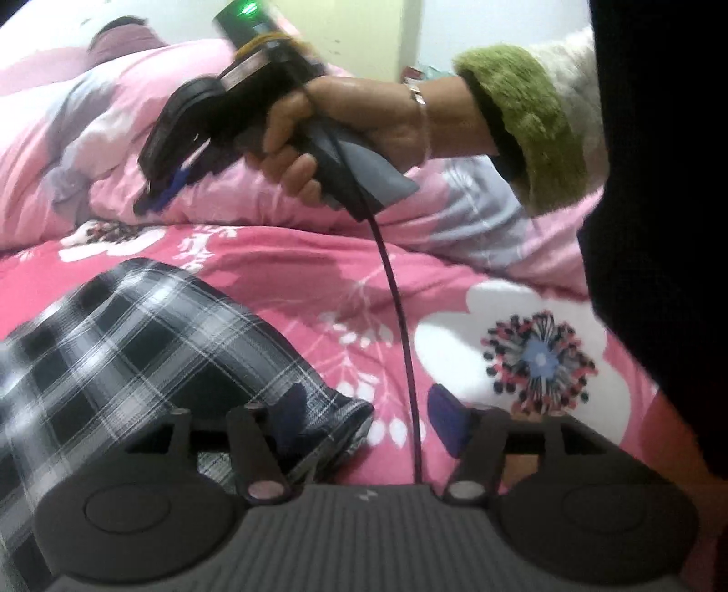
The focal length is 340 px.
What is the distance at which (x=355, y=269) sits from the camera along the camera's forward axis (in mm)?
344

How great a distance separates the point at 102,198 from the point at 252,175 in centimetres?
25.5

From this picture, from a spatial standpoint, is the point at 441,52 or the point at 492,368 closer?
the point at 492,368

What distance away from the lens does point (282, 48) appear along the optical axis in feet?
0.446

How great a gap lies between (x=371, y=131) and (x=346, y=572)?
0.193 meters

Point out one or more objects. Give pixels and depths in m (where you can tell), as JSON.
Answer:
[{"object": "green fuzzy sleeve", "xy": [523, 123], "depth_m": 0.144}, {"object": "bunched pink duvet", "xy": [137, 114], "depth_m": 0.316}, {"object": "pink floral bed sheet", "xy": [319, 283], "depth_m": 0.314}, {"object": "black-and-white plaid garment", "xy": [150, 346], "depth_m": 0.171}, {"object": "dark cable", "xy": [404, 328]}]

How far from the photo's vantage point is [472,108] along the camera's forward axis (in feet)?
0.517

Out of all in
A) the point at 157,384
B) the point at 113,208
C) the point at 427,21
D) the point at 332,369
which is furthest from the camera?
the point at 427,21

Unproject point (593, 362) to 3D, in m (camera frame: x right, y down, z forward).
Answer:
(0.225, 0.051, 0.284)

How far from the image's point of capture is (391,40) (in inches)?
49.76

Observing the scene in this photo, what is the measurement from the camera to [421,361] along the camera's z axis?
260 millimetres

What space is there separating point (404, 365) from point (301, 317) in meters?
0.090

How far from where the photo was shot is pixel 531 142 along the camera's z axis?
0.148 m

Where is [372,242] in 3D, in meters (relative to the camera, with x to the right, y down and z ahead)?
(0.006, -0.077, 0.379)

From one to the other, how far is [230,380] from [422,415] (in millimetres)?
127

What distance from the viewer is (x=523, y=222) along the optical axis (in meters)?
0.344

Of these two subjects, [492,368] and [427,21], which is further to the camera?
[427,21]

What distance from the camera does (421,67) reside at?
155.6 centimetres
